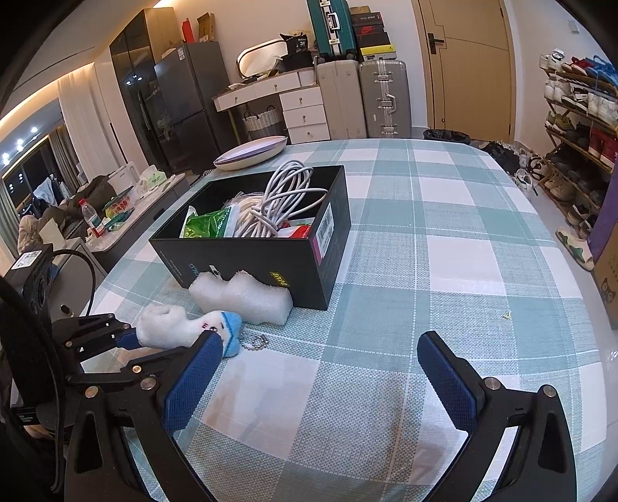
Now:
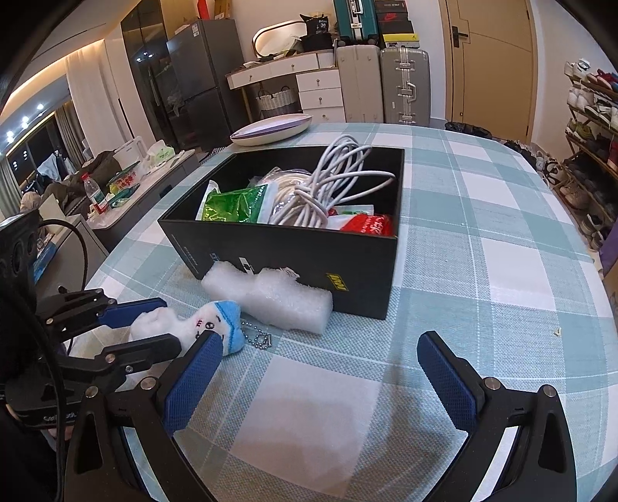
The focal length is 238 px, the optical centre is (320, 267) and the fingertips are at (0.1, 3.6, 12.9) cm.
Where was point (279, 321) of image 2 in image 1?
[248, 317]
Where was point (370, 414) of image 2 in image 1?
[310, 387]
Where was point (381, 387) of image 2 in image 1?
[320, 365]
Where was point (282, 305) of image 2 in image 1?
[248, 303]
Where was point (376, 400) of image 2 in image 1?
[315, 375]
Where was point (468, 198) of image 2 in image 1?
[421, 201]
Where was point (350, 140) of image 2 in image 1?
[296, 164]
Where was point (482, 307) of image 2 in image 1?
[420, 296]
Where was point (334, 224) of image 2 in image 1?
[284, 234]
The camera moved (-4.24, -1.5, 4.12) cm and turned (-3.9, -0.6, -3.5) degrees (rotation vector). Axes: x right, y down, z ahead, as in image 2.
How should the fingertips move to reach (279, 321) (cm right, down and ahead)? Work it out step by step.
Same point in image 1: (248, 317)
Lens distortion: too large to triangulate
Depth by eye ≈ 16.3 cm
Right of the camera = (x − centre x) × depth ÷ focal length = (279 − 320) × 16.3 ÷ 238 = -2.8 cm
Down from the camera = (y − centre y) × depth ÷ focal length = (321 − 267) × 16.3 ÷ 238 = 3.7 cm
Offset = (right, down, depth) − fingertips = (-2.8, 3.7, 16.3) − (0.1, 3.6, 12.9) = (-2.9, 0.1, 3.4) cm
Between the fingers? no
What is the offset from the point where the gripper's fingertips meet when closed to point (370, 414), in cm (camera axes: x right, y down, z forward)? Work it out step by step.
Same point in image 1: (310, 387)
Lens distortion: too large to triangulate
Depth by eye ≈ 12.7 cm
Right of the camera ≈ 3.2 cm
Down from the camera ≈ 9.3 cm
Offset = (right, down, depth) − fingertips = (3.2, 9.3, 12.7) − (0.1, 3.6, 12.9) = (3.1, 5.7, -0.2) cm
Between the fingers? no
